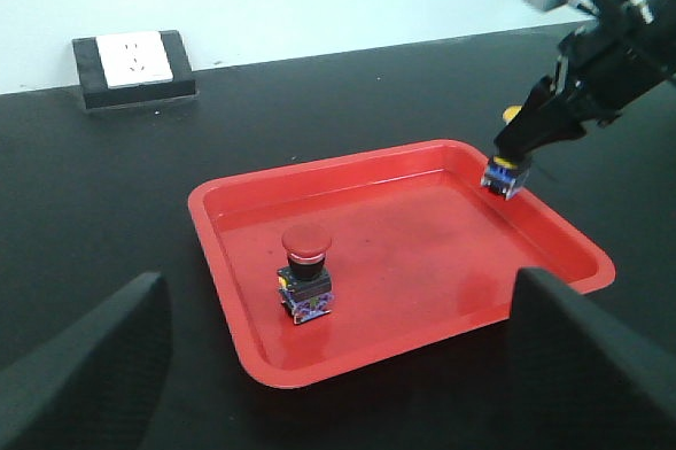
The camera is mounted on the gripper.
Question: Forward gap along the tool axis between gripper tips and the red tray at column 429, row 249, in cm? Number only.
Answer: 37.2

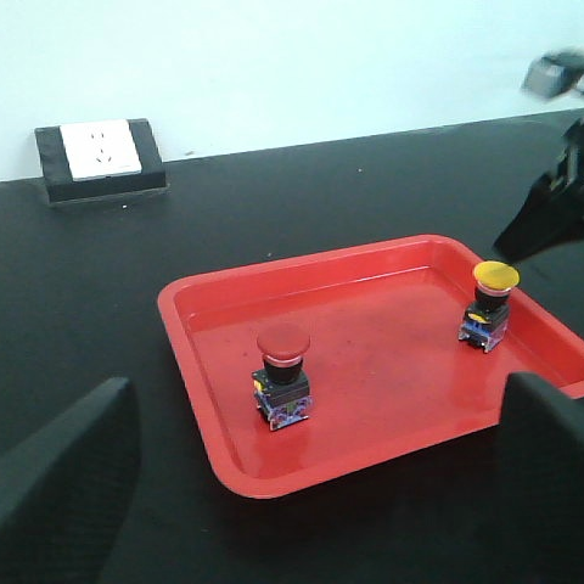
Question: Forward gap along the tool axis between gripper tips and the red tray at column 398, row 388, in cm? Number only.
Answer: 32.4

